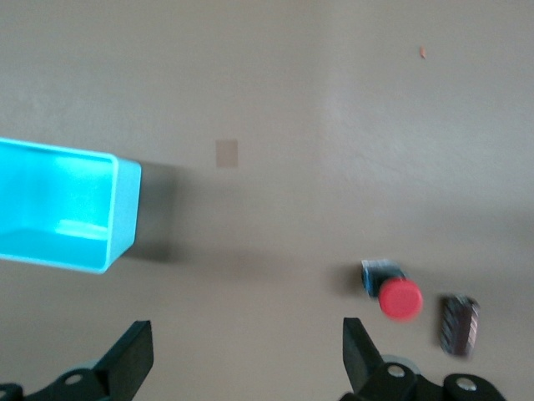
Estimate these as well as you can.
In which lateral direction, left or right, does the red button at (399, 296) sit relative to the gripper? right
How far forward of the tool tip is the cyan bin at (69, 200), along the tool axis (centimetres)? 20.6 centimetres
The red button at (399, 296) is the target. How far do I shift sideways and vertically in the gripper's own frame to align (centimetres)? right: 13.0 centimetres, down: 3.5 centimetres
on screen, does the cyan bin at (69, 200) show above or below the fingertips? above
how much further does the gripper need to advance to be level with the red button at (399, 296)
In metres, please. 0.132 metres
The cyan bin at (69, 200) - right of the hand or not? no
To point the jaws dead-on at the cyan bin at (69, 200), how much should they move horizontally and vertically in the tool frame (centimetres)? left: 21.8 centimetres, up: 4.8 centimetres
